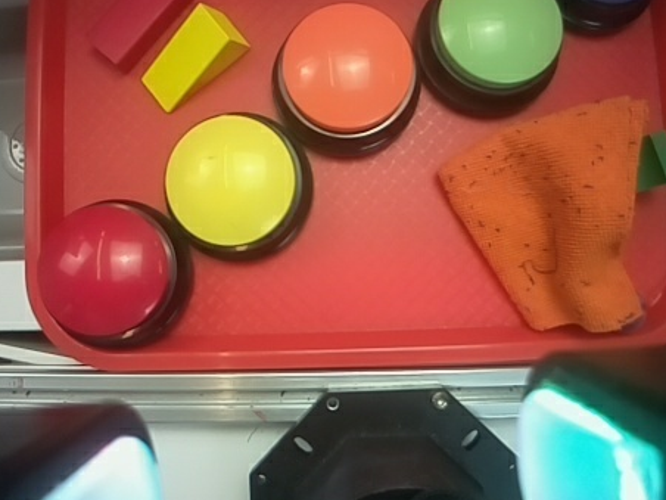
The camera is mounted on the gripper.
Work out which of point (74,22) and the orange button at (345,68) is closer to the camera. The orange button at (345,68).
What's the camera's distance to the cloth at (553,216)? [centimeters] 25.8 centimeters.
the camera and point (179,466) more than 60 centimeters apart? No.
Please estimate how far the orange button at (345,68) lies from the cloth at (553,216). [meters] 0.138 meters.
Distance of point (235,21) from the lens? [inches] 11.8 inches.
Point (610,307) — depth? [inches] 10.0 inches.
